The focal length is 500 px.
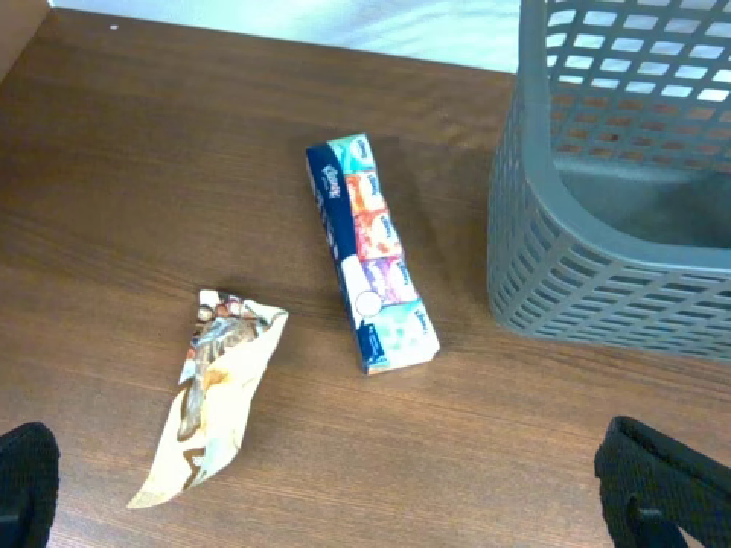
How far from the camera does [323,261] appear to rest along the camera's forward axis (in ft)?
1.869

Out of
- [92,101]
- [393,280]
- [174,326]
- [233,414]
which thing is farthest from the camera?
[92,101]

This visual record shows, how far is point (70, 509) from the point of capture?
0.269 ft

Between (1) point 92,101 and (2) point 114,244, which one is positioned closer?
(2) point 114,244

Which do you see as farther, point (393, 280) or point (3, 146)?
point (3, 146)

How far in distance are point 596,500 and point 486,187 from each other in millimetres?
362

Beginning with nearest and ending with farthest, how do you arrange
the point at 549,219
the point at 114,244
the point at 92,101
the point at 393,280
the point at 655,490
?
the point at 655,490, the point at 549,219, the point at 393,280, the point at 114,244, the point at 92,101

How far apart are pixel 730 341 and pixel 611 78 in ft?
0.895

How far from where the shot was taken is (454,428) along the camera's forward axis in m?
0.497

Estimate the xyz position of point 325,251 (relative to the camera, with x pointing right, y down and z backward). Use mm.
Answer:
(-47, -26, -575)

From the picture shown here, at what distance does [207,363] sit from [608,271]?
349 mm

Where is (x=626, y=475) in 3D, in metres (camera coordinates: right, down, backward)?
(0.047, 0.036, -0.089)

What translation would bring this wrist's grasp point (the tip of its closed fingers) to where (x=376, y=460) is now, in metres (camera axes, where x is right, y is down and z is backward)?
(0.014, 0.148, -0.386)

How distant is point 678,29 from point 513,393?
14.67 inches

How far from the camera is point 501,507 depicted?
0.468 meters

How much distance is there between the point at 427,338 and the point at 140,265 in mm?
335

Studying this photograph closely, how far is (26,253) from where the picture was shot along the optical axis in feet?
1.839

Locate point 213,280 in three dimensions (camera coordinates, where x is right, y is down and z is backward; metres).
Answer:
(-0.171, 0.008, -0.554)

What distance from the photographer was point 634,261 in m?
0.268

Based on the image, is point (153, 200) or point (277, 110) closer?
point (153, 200)

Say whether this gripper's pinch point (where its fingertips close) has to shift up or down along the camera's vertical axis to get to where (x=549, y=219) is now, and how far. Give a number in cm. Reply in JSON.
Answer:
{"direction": "up", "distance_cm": 6.5}

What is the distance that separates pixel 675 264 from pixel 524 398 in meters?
0.280

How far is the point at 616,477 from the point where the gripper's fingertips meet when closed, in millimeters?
50

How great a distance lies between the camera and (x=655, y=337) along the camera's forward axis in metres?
0.447

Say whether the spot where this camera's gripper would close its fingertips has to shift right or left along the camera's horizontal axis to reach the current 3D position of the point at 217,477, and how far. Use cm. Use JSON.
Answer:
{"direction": "left", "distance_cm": 14.0}

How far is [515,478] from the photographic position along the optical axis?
1.575ft

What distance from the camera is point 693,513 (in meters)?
0.073
